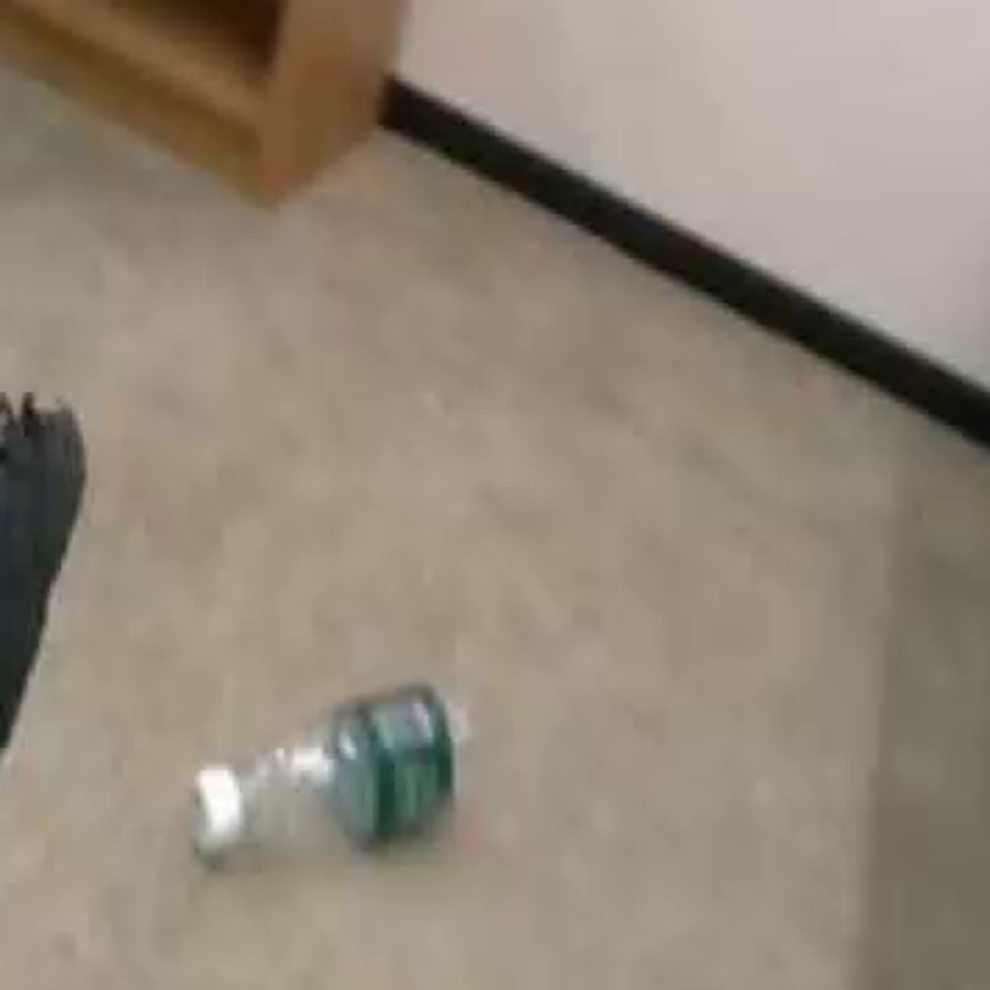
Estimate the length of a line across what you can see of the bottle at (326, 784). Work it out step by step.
Real size ≈ 14.9 cm
Opposite edges: (194, 818), (453, 753)
Size in pixels = √((453 − 194)² + (818 − 753)²) = 267 px
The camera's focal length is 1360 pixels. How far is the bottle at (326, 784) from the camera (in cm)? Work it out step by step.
Distance from the camera = focal length × real size / size in pixels = 1360 × 14.9 / 267 = 75.9 cm
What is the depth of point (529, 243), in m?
1.532
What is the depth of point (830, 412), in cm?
147.9
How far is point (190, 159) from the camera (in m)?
1.390
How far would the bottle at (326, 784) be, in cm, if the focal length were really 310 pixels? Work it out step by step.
Distance from the camera = focal length × real size / size in pixels = 310 × 14.9 / 267 = 17.3 cm
